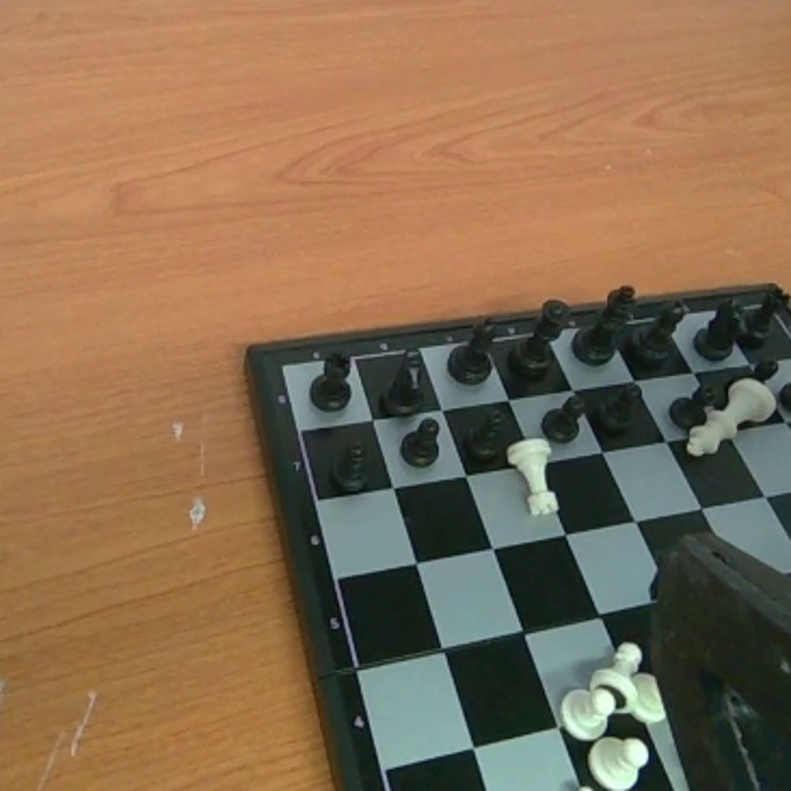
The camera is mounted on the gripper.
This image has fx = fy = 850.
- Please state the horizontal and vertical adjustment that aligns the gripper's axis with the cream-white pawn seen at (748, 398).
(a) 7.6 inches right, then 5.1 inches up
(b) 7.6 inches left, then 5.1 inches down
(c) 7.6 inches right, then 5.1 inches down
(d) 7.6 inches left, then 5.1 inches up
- (c)
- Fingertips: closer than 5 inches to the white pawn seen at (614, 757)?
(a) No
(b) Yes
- (a)
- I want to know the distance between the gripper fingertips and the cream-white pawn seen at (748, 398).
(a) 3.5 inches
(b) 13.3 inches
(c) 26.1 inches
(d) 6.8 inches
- (b)
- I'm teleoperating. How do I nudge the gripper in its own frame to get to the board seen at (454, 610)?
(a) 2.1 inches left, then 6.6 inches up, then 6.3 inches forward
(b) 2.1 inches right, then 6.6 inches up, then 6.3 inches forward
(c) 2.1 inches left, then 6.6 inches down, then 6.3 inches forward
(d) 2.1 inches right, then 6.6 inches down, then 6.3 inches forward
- (d)
